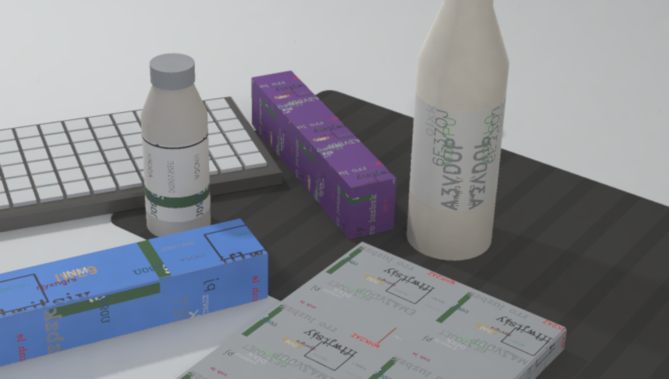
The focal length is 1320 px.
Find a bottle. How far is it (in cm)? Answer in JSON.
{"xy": [175, 148], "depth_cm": 88.7}
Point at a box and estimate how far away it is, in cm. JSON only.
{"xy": [323, 155], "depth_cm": 94.5}
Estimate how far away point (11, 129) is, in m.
1.028
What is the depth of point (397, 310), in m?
0.831
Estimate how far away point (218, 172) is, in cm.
97.9
